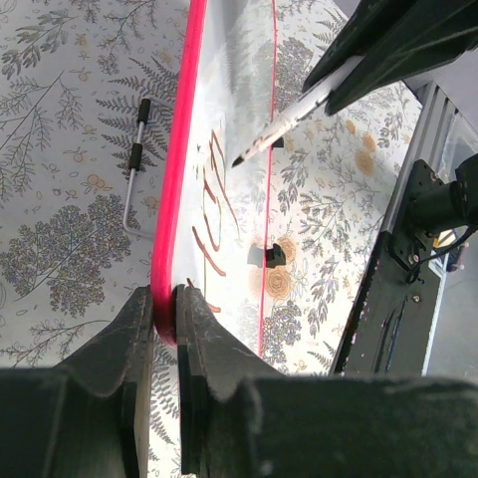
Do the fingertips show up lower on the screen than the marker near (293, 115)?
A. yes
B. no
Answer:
A. yes
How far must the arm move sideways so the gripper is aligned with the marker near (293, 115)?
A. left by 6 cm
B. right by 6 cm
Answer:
B. right by 6 cm
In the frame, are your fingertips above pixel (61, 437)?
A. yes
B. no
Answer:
A. yes
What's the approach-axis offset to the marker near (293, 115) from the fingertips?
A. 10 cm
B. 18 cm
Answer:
A. 10 cm
